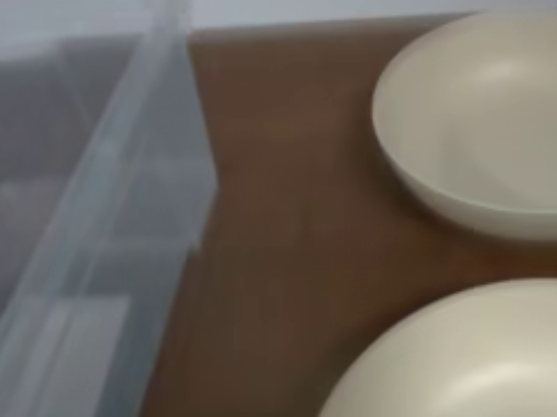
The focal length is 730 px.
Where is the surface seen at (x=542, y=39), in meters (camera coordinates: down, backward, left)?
(-0.121, -0.489, -0.186)

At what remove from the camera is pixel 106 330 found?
1.394 ft

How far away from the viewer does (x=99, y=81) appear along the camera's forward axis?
475mm

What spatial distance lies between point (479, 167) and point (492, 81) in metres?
0.082

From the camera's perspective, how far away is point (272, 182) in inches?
19.24

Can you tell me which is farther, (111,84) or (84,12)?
(111,84)

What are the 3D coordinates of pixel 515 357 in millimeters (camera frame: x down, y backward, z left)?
(71, -333, -112)

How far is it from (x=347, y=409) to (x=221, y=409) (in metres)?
0.086

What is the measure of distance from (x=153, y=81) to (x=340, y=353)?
167mm

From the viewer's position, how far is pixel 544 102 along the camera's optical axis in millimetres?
484

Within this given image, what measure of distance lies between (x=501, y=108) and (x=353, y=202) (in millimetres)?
130

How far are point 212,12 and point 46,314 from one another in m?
0.406

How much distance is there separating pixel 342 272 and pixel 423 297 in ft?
0.168

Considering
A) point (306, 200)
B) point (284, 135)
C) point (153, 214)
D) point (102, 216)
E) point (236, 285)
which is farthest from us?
point (284, 135)

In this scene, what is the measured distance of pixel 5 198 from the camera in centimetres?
52.6

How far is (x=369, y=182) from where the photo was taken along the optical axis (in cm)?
46.9

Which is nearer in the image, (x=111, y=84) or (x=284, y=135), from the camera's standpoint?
(x=111, y=84)

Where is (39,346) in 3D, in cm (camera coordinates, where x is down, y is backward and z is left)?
(4.8, -28.0, 8.1)

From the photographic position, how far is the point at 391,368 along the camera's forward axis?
1.062 feet

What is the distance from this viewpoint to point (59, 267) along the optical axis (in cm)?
28.7

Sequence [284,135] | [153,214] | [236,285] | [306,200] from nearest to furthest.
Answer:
[153,214], [236,285], [306,200], [284,135]

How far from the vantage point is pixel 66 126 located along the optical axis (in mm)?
502

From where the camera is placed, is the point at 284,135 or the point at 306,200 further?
the point at 284,135
